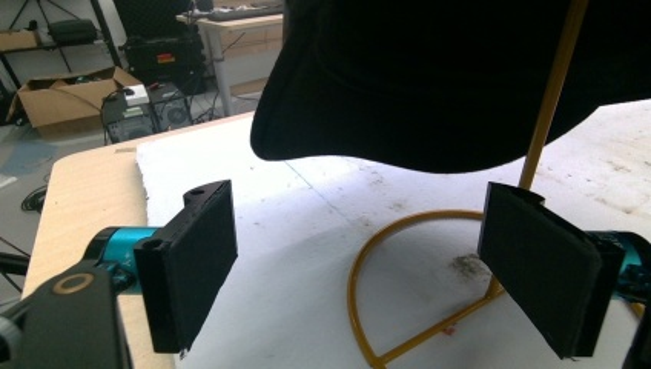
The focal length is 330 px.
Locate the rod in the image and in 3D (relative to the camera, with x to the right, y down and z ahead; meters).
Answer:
[548,99], at (0.090, -0.034, 0.133)

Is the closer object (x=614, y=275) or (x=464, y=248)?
(x=614, y=275)

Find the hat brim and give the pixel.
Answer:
(430, 85)

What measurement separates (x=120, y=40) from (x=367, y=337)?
314.9 cm

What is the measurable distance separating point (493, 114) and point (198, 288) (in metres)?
0.157

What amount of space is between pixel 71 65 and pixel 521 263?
129.19 inches

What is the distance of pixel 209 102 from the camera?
2.397 metres

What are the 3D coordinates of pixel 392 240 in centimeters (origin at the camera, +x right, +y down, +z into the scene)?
(4.9, 4.1, 24.6)

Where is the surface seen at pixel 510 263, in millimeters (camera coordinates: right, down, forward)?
(51, 22, 91)

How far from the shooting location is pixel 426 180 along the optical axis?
1.016 ft

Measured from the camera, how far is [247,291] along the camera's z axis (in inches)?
8.36

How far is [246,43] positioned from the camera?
2.054 metres

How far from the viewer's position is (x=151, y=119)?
4.427 feet

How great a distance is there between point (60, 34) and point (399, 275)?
2.969 m

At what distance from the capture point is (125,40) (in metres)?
2.590

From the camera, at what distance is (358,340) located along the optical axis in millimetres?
179

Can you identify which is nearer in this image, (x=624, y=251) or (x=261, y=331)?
(x=624, y=251)

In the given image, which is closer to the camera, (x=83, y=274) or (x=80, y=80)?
(x=83, y=274)

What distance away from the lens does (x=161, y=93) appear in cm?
161.0
